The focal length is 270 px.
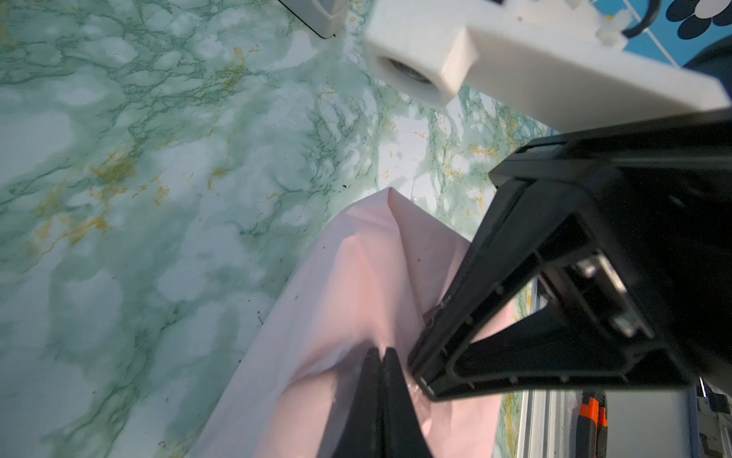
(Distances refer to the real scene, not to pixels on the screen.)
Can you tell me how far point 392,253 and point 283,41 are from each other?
0.273 m

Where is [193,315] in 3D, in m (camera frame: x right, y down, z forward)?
(-0.114, 0.053, 0.187)

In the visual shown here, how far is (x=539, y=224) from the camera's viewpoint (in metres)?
0.076

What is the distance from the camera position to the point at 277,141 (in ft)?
0.799

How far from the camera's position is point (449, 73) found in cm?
7.2

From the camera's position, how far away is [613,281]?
0.241 ft

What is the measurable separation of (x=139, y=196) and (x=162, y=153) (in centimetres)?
3.4

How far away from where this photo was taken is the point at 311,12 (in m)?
0.279

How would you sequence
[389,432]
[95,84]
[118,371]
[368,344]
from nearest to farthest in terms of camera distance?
1. [389,432]
2. [368,344]
3. [118,371]
4. [95,84]

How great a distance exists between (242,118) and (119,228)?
0.384 feet

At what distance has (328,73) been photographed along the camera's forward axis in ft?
0.953

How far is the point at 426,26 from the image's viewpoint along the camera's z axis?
0.069 meters

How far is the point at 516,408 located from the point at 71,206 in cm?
40.8

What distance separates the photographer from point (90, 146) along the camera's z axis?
182 millimetres

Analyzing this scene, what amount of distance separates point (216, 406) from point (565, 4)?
24.7 cm

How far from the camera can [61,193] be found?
17.1 cm

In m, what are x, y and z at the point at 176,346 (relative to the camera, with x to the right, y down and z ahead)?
(-0.120, 0.069, 0.179)

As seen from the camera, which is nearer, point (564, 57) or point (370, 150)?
point (564, 57)

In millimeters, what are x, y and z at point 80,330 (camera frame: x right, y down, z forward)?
(-161, 53, 162)

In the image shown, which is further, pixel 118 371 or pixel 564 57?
pixel 118 371

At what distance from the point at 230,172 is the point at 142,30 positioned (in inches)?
5.04

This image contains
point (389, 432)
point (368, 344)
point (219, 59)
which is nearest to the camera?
point (389, 432)

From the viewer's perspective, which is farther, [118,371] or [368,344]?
[118,371]
